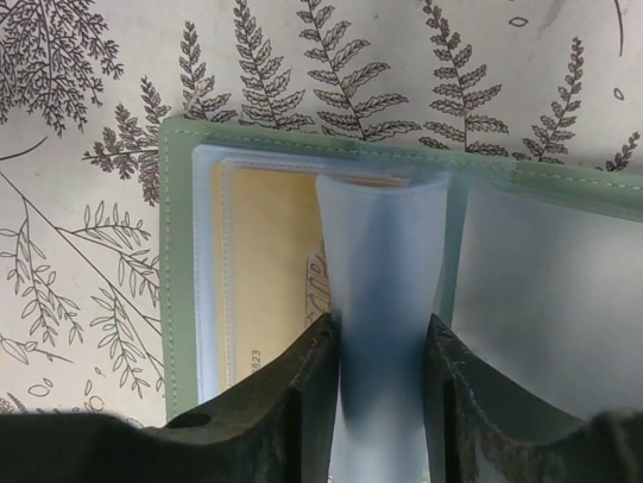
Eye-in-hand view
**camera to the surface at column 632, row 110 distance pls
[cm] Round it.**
12 centimeters

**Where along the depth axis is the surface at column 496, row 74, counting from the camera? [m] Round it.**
0.13 meters

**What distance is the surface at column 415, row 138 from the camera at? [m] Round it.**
0.14 meters

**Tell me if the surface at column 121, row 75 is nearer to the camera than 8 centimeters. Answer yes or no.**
No

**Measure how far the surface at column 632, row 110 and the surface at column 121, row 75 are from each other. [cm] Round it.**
14 centimeters

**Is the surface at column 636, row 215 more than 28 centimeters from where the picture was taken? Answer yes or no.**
No

